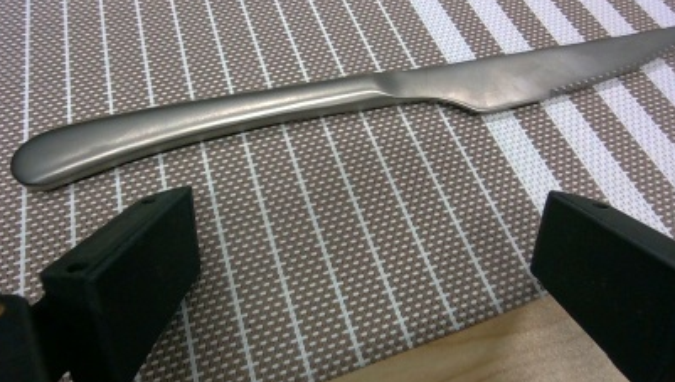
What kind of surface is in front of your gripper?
A striped woven placemat on wood

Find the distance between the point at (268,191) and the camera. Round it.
Roughly 11 centimeters

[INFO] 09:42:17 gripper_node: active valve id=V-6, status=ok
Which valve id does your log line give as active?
The active valve id is V-6.

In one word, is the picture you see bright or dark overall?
Bright

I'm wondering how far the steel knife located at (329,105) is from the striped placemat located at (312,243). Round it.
Roughly 4 centimeters

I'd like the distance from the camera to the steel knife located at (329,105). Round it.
Roughly 12 centimeters

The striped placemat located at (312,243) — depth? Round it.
Roughly 10 centimeters

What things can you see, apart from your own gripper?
A knife, a striped placemat and a wooden surface

